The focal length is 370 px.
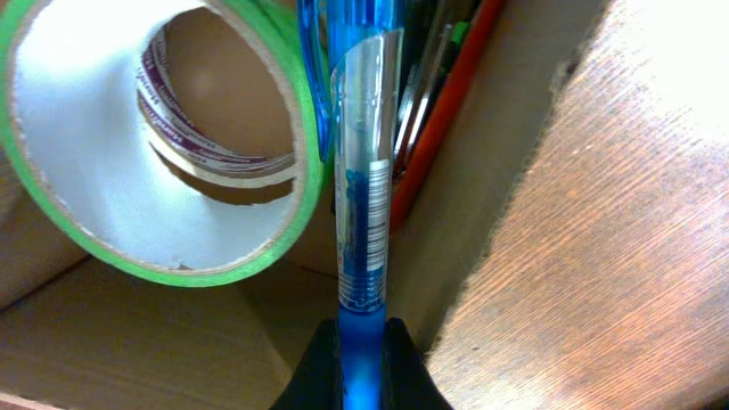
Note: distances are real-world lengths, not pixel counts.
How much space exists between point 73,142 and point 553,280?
0.688ft

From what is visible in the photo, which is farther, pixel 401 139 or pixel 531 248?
pixel 531 248

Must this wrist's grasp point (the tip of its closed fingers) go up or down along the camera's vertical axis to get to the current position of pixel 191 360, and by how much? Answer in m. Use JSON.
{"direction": "down", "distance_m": 0.022}

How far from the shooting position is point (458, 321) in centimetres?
20.6

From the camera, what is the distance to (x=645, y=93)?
151 mm

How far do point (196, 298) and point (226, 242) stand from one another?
4.3cm

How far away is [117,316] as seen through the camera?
0.463ft

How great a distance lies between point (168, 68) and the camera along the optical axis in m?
0.157

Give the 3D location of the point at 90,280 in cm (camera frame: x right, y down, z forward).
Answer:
(-11.4, 3.1, 15.1)

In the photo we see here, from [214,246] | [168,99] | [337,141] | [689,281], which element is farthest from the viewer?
[689,281]

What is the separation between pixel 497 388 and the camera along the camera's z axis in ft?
0.731

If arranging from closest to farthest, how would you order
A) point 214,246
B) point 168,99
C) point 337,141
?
1. point 337,141
2. point 214,246
3. point 168,99

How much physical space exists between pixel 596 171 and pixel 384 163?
0.137m

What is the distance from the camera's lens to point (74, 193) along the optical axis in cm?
11.0

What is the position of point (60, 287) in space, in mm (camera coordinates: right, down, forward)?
(-120, 32, 144)

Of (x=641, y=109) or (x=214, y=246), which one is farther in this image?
(x=641, y=109)

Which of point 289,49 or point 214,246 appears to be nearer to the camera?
point 289,49

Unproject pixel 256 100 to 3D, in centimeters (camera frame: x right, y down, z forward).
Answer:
(-4.8, -4.7, 16.3)

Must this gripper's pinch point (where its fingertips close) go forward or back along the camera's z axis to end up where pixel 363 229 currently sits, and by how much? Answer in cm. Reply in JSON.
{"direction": "back", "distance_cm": 1.9}

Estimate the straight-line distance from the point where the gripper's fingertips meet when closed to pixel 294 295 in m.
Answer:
0.088

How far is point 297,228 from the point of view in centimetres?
11.3

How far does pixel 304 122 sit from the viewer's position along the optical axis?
9.4cm

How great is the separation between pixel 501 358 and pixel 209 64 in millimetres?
216

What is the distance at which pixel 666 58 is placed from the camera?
0.145 meters

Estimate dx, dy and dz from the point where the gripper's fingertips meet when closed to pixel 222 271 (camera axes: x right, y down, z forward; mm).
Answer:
(-46, -12, 26)

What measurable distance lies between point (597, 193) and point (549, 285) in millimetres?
53

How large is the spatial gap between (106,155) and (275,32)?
7.9 cm
